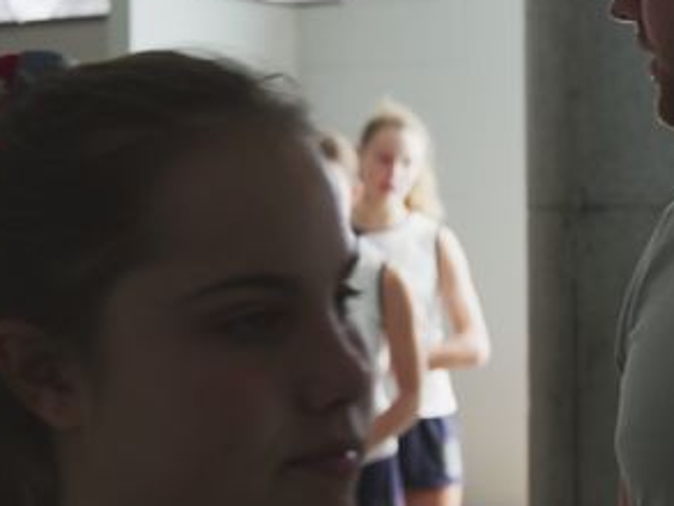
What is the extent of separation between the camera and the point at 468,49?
584 centimetres

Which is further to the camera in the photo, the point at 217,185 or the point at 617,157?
the point at 617,157

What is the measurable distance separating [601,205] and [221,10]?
12.6 ft

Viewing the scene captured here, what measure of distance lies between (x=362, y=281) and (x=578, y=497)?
1.12 m

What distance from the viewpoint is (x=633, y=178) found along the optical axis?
7.66ft

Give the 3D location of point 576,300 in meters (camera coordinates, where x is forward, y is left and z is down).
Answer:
(2.42, -0.36, 0.07)

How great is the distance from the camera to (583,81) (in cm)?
235

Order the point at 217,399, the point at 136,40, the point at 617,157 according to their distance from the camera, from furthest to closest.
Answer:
the point at 136,40 > the point at 617,157 > the point at 217,399

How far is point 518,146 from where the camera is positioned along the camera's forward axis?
18.8 ft

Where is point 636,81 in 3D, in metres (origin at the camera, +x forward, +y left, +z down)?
(2.33, -0.44, -0.25)

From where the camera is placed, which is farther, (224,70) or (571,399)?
(571,399)

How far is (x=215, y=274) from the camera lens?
2.78ft

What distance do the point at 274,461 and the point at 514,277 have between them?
4.98 m

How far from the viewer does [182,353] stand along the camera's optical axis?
0.84 meters

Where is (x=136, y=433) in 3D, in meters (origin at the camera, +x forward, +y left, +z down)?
(0.86, 0.11, 0.10)

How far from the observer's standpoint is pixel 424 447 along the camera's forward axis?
13.1 ft

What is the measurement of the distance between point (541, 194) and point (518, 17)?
11.0 feet

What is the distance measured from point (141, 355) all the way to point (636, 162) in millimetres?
1585

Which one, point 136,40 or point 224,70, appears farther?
point 136,40

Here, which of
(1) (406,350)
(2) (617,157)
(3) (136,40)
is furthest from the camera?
(3) (136,40)

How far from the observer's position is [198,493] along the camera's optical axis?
84 centimetres

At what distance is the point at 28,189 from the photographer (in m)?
0.92

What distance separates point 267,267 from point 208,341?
5cm
